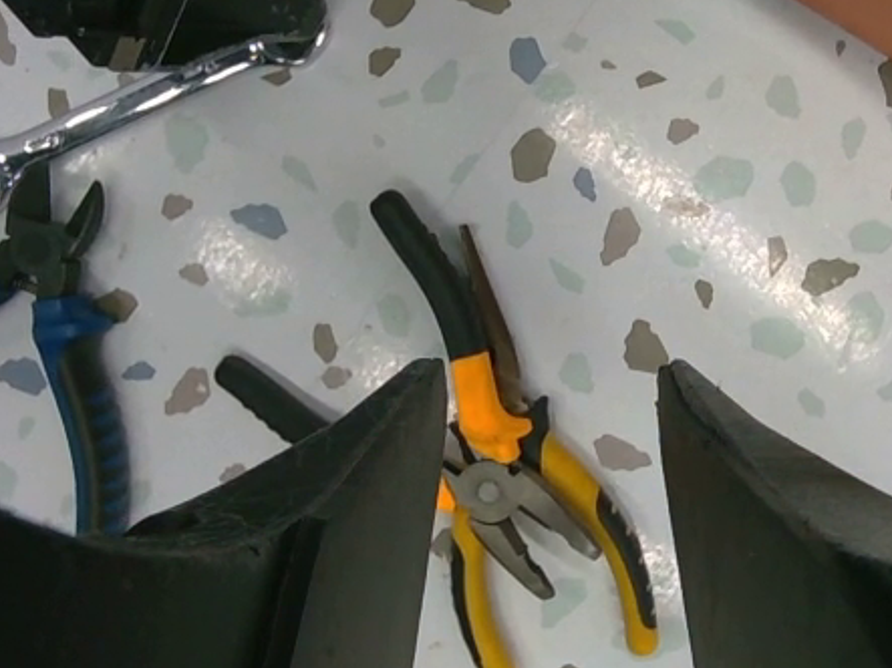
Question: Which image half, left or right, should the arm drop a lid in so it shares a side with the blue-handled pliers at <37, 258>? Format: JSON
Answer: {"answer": "left"}

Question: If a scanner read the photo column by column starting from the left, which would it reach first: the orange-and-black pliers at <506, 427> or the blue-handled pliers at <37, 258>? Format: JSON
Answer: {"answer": "the blue-handled pliers"}

